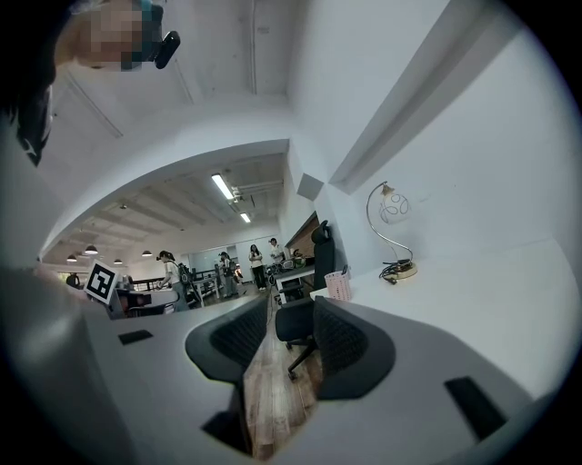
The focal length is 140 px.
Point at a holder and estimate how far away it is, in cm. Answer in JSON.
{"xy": [338, 285], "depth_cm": 44.4}
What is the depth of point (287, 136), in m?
1.347
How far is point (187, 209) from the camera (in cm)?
421.4
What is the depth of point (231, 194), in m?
3.557
